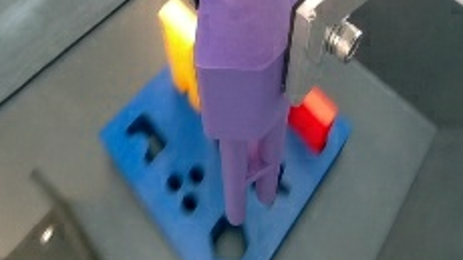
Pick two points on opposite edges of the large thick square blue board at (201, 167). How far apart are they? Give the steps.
True span: about 23.4 cm
Opposite edges: (119, 115), (290, 225)
Span in the image = sqrt((290 - 119)^2 + (225 - 115)^2) = 203 px
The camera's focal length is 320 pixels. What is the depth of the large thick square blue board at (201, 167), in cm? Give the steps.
Distance = focal length * true span / span in the image = 320 * 23.4 / 203 = 36.9 cm
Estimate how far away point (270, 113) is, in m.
0.133
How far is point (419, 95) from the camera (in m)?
0.453
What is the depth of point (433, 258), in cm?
33.1
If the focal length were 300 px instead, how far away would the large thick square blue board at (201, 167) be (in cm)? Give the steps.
Distance = focal length * true span / span in the image = 300 * 23.4 / 203 = 34.6 cm
